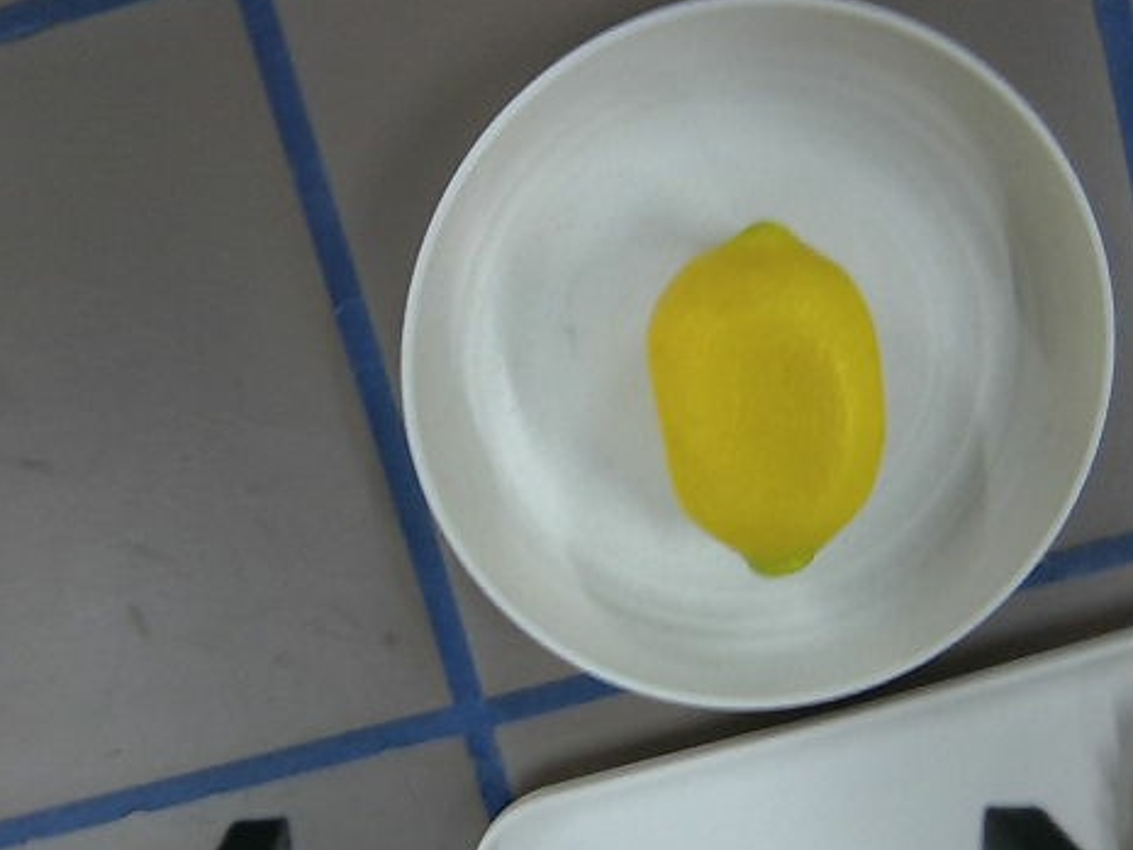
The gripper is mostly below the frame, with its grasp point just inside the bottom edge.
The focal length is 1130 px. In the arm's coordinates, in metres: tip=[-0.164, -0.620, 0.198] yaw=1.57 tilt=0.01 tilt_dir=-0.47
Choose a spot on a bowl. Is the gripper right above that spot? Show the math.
Bowl: pixel (815, 113)
Where the gripper would land: (590, 544)
Offset right in the picture ~ 0.066 m
Offset up in the picture ~ 0.125 m
Picture right, in the arm's axes = (cos(yaw), sin(yaw)) = (cos(1.57), sin(1.57)) = (0.001, 1.000)
Picture up, in the arm's axes = (-sin(yaw), cos(yaw)) = (-1.000, 0.001)
Move = offset right * picture right + offset up * picture up = 0.066 * (0.001, 1.000) + 0.125 * (-1.000, 0.001) = (-0.125, 0.066) m
New position = tip + move = (-0.164, -0.620) + (-0.125, 0.066) = (-0.289, -0.554) m
Distance to move = sqrt((-0.125)**2 + 0.066**2) = 0.141 m
Lined up (within 0.02 m)? 0.141 >= 0.02, so no
